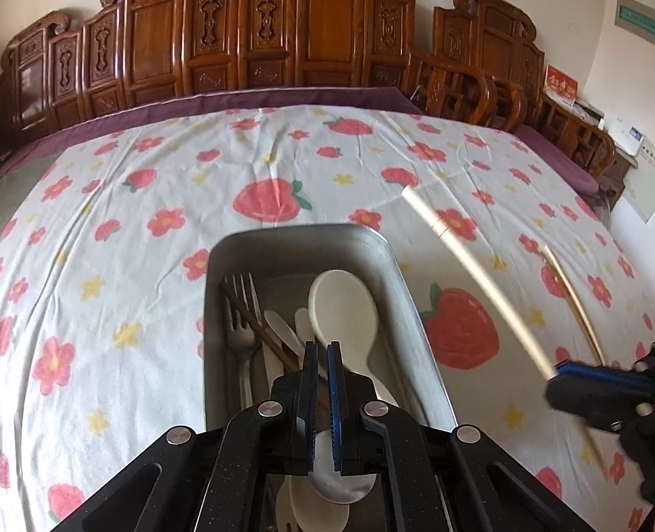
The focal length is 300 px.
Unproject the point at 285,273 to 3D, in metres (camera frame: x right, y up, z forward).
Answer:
(-0.033, -0.006, 0.231)

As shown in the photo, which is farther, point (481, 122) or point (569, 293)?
point (481, 122)

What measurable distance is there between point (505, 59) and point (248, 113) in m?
1.343

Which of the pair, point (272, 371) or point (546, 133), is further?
point (546, 133)

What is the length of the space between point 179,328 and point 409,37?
4.306 ft

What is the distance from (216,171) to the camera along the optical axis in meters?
0.343

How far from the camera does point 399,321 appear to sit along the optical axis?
0.186 meters

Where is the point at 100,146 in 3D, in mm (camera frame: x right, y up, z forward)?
(-429, 234, 406)

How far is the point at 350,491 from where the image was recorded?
10.7cm

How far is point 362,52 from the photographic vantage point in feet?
3.109

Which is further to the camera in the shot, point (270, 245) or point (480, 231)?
point (480, 231)

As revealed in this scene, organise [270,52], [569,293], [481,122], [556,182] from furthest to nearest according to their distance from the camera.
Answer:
[270,52], [481,122], [556,182], [569,293]

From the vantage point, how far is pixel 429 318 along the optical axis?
22.8 cm

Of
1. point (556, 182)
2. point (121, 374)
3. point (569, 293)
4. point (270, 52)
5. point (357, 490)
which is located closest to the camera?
point (357, 490)

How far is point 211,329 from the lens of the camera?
0.157 metres

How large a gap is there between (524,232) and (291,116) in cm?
41.7

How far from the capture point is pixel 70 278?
0.707ft

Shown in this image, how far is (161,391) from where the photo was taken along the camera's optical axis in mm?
167

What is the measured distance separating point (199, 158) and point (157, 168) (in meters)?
0.062

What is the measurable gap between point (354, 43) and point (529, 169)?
2.839ft

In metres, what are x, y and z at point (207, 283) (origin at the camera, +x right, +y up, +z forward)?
(-0.071, -0.010, 0.166)

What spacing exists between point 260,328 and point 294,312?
31mm

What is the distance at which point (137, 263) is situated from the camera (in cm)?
23.8
